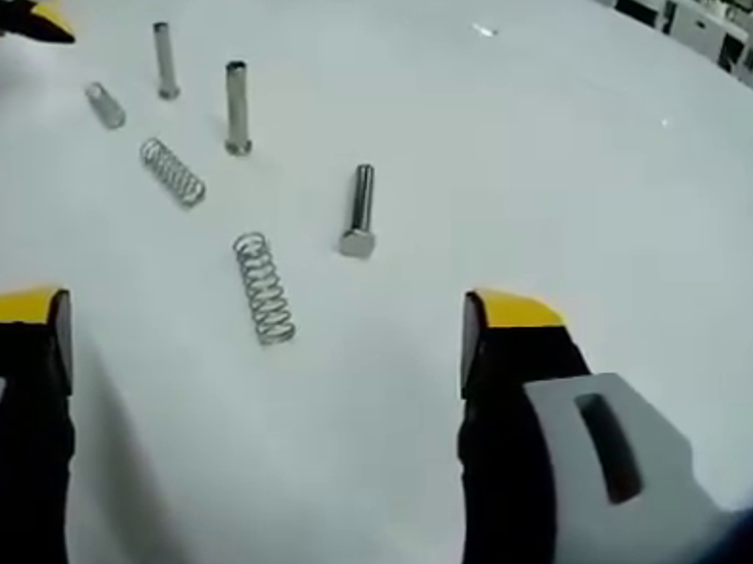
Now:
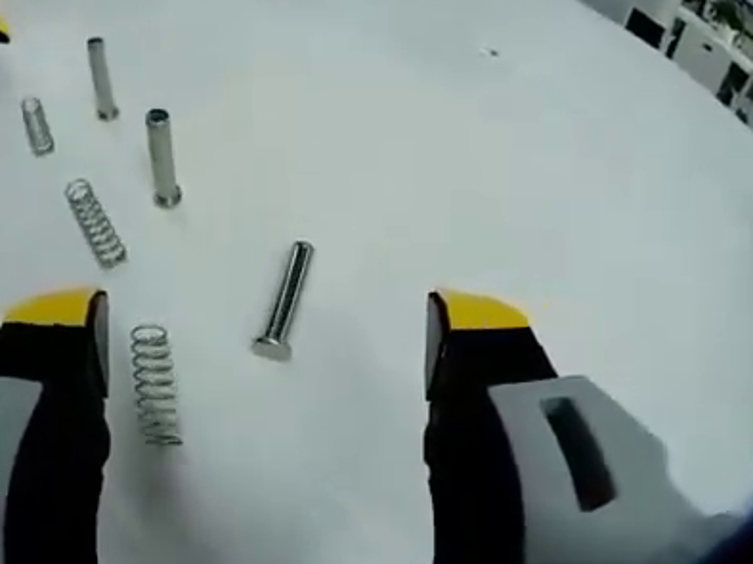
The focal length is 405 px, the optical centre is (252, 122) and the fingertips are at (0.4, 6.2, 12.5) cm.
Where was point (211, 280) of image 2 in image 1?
[289, 203]
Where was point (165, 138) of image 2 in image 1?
[241, 85]
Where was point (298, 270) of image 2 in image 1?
[366, 181]
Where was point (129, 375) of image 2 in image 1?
[232, 284]
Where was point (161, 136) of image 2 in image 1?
[238, 82]
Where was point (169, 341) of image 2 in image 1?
[269, 248]
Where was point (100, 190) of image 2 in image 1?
[173, 146]
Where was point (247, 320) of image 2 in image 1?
[329, 230]
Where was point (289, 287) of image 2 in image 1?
[360, 197]
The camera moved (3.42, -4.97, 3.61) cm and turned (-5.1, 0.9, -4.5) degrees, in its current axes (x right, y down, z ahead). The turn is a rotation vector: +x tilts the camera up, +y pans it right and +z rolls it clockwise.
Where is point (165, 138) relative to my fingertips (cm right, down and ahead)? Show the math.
In image 1: (241, 85)
Lens distortion: small
Corrected for the turn = (241, 85) rotated by (5.1, -0.9, 4.5) degrees = (239, 47)
Shift in y = 47 − 138 = -91 px
Pixels from centre = 47 − 122 = -75 px
Depth = (focal length × move down − pixels from centre × move ahead) / shift = (405 × (-4.97) − (-75) × 3.61) / (-91) = (-2012.85 − (-270.75)) / (-91) = -1742.1 / (-91) = 19.1 cm
Right of the camera = (x − centre x) × depth / focal length = (165 − 252) × 19.1 / 405 = -4.1 cm
Down from the camera = (y − centre y) × depth / focal length = (138 − 122) × 19.1 / 405 = 0.8 cm
Offset = (right, down, depth) − fingertips = (-4.1, 0.8, 19.1) − (0.4, 6.2, 12.5) = (-4.5, -5.4, 6.6) cm
Would the fingertips close on that exact spot? no
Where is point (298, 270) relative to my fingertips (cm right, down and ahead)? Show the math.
In image 1: (366, 181)
Lens distortion: small
Corrected for the turn = (366, 181) rotated by (5.1, -0.9, 4.5) degrees = (355, 153)
Shift in y = 153 − 270 = -117 px
Pixels from centre = 153 − 122 = 31 px
Depth = (focal length × move down − pixels from centre × move ahead) / shift = (405 × (-4.97) − 31 × 3.61) / (-117) = (-2012.85 − 111.91) / (-117) = -2124.76 / (-117) = 18.2 cm
Right of the camera ≈ 2.2 cm
Down from the camera ≈ 7.0 cm
Offset = (right, down, depth) − fingertips = (2.2, 7.0, 18.2) − (0.4, 6.2, 12.5) = (1.8, 0.8, 5.7) cm
Would the fingertips close on that exact spot? no
